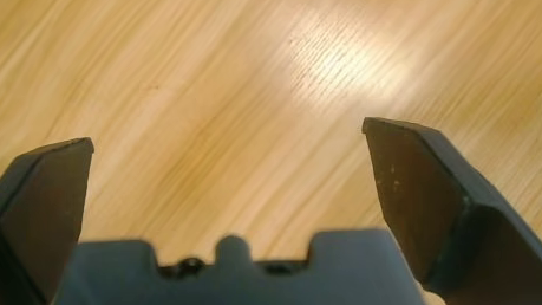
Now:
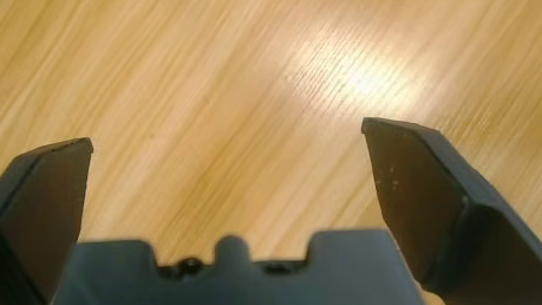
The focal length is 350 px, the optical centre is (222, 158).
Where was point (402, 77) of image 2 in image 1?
[397, 53]
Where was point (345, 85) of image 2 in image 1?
[344, 55]
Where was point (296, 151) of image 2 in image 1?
[293, 114]
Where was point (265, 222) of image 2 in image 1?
[258, 178]
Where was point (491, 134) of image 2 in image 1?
[472, 113]
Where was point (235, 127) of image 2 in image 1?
[238, 85]
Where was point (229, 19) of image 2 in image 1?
out of view
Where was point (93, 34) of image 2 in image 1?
out of view
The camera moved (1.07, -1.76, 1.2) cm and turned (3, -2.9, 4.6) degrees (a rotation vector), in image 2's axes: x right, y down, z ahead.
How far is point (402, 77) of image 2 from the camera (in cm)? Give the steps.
Same point in image 1: (397, 53)
Lens distortion: small
Corrected for the turn = (397, 53) rotated by (-3, 2.9, -4.6) degrees = (408, 56)
Parallax in y = 56 − 77 = -21 px
Pixels from centre = 56 − 158 = -102 px
Depth = (focal length × move down − pixels from centre × move ahead) / parallax = (350 × (-1.76) − (-102) × 1.2) / (-21) = (-616 − (-122.4)) / (-21) = -493.6 / (-21) = 23.5 cm
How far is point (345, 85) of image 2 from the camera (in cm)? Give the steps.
Same point in image 1: (344, 55)
Lens distortion: small
Corrected for the turn = (344, 55) rotated by (-3, 2.9, -4.6) degrees = (354, 63)
Parallax in y = 63 − 85 = -22 px
Pixels from centre = 63 − 158 = -95 px
Depth = (focal length × move down − pixels from centre × move ahead) / parallax = (350 × (-1.76) − (-95) × 1.2) / (-22) = (-616 − (-114)) / (-22) = -502 / (-22) = 22.8 cm
